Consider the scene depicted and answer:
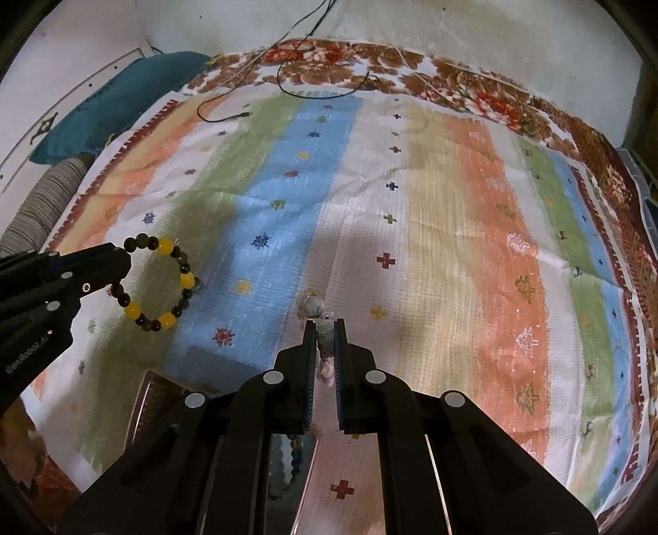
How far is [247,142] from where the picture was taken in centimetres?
38.9

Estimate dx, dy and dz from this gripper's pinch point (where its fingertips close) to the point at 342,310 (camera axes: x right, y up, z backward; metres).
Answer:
(0.012, -0.003, -0.110)

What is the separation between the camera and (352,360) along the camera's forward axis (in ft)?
0.294

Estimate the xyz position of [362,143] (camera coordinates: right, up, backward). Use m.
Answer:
(0.057, 0.209, -0.382)

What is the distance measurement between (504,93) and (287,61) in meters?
0.689

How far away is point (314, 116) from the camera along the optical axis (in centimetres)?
42.7

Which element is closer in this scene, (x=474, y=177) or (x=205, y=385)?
(x=205, y=385)

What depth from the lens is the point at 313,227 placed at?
289 millimetres

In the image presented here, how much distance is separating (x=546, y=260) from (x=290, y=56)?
88.2cm

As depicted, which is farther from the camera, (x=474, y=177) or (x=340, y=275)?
(x=474, y=177)

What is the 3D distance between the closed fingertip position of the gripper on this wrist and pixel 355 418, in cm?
6.5

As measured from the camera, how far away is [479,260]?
263mm

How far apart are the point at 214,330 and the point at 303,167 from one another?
0.253 m

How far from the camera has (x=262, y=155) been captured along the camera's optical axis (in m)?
0.366

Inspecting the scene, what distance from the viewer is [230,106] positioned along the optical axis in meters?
0.471

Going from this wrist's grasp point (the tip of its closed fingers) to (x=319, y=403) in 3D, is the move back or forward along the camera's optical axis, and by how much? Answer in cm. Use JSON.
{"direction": "forward", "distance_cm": 6.8}

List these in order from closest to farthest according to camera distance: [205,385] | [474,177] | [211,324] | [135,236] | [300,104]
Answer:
[205,385] → [211,324] → [135,236] → [474,177] → [300,104]

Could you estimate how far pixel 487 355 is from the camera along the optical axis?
21.2cm

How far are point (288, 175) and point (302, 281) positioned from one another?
6.70 inches

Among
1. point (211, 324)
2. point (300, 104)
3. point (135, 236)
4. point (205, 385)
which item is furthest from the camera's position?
point (300, 104)

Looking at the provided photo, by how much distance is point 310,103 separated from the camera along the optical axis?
461mm

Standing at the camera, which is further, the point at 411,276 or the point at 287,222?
the point at 287,222

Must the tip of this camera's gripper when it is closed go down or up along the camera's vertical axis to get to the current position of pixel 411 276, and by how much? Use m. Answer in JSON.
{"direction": "up", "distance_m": 0.029}

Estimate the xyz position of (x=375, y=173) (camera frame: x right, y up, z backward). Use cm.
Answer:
(6.7, 13.7, -34.2)

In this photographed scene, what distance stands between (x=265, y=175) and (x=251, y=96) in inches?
13.42

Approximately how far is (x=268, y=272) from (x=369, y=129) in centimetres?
32.0

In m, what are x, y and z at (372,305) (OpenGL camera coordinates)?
(0.042, -0.035, -0.240)
